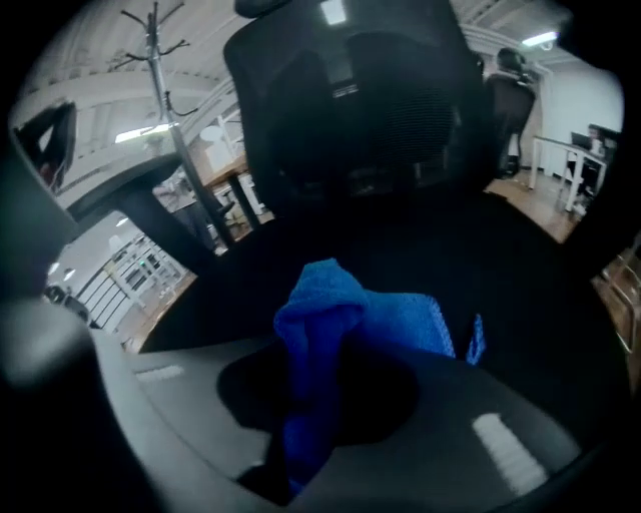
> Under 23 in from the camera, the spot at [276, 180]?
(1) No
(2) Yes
2
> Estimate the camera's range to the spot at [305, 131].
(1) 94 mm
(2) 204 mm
2
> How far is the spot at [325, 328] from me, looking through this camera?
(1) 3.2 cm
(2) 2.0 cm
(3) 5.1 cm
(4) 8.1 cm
4
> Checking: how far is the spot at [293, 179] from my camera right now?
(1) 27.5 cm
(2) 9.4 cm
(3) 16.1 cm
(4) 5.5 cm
1
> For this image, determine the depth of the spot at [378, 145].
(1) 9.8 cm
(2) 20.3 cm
2
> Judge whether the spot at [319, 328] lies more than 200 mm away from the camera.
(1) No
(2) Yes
1
